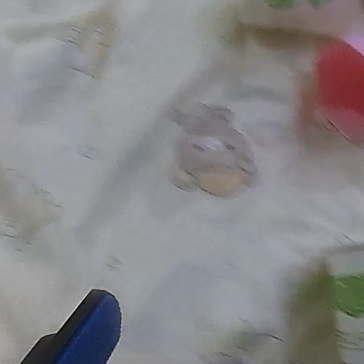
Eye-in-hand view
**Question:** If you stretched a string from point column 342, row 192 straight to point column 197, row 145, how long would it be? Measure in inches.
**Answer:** 3.8 in

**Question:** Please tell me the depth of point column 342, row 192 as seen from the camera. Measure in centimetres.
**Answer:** 22.5 cm

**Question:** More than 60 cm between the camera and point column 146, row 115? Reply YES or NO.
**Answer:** NO

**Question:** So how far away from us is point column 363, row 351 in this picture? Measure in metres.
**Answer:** 0.147 m

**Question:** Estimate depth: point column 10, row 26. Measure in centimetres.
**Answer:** 26.5 cm

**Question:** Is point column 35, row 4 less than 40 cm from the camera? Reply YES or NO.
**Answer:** YES

